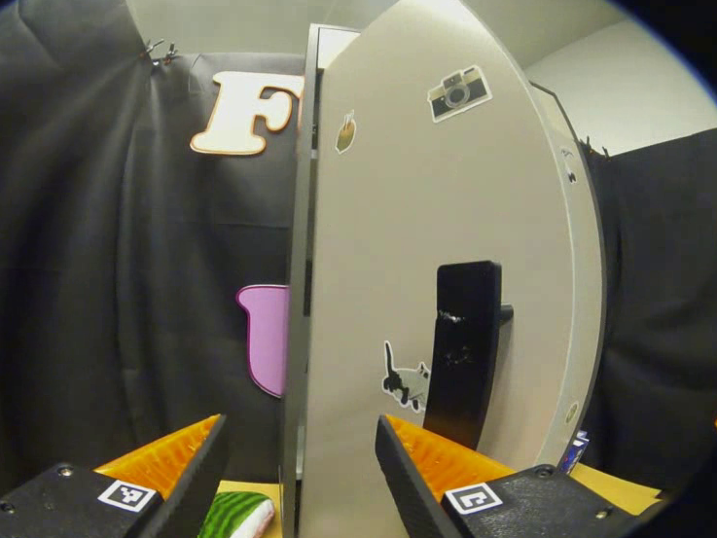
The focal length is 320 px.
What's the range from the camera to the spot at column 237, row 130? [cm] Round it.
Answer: About 62 centimetres from the camera.
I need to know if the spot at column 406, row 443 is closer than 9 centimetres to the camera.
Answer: No.
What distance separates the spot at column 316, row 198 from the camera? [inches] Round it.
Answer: Roughly 12 inches.
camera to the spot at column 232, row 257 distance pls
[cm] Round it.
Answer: I'd estimate 62 centimetres.
